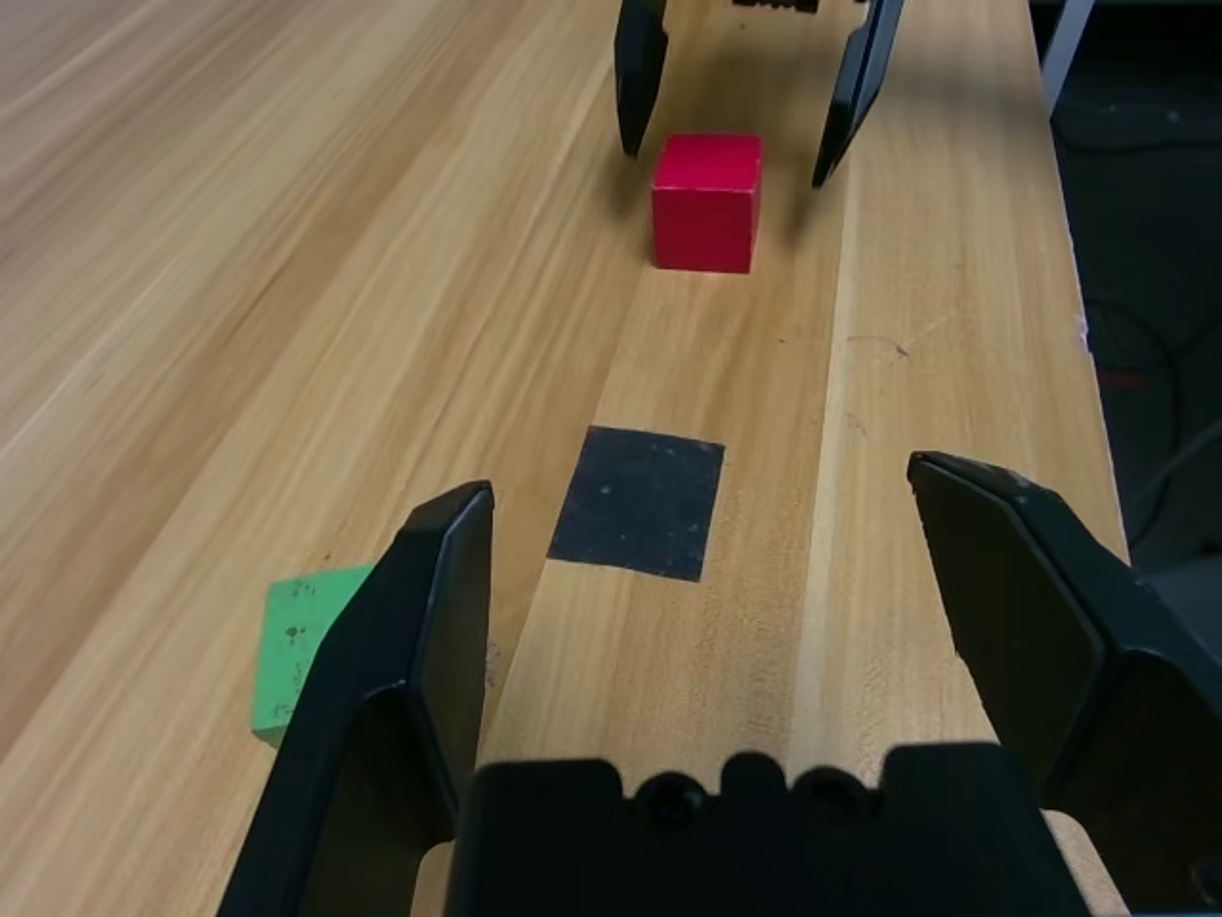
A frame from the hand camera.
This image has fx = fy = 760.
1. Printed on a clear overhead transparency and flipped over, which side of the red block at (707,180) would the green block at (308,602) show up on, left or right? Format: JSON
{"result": "right"}
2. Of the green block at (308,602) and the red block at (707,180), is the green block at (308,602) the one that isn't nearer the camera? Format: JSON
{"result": "no"}
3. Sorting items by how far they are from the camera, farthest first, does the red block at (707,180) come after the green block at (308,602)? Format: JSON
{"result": "no"}
